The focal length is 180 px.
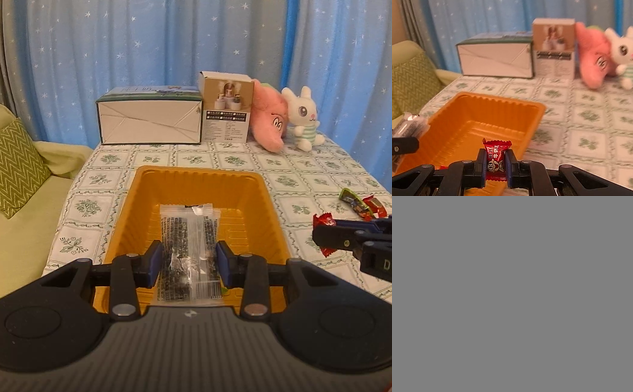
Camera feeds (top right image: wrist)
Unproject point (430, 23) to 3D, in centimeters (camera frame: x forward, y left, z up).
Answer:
(126.6, 63.6, 60.0)

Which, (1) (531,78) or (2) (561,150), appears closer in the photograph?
(2) (561,150)

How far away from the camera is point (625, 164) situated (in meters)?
0.280

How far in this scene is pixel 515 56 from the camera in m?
0.586

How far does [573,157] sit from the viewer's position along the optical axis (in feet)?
1.039

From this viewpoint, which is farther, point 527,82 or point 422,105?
point 422,105

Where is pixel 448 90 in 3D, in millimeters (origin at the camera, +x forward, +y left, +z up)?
(587, 211, 25)

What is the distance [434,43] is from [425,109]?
3.374ft

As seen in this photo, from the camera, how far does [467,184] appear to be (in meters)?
0.083

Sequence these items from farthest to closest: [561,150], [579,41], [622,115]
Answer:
[579,41], [622,115], [561,150]

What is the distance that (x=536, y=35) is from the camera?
55.1 centimetres

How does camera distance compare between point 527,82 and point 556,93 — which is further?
point 527,82

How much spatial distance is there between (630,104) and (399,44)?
1.518 m

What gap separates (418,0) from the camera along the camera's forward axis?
1.136 m

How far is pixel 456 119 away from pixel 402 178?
1.156 ft

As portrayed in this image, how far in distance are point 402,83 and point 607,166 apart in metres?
1.213

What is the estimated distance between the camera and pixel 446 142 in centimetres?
37.5

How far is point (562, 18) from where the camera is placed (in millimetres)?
778

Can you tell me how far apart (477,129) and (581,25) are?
434 mm

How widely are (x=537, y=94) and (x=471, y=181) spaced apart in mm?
449

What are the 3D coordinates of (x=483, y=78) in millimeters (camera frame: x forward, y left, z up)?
(644, 101, 68)

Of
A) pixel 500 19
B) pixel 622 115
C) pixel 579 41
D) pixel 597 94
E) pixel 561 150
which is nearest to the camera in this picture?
pixel 561 150

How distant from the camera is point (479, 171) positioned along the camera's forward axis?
8.9 cm
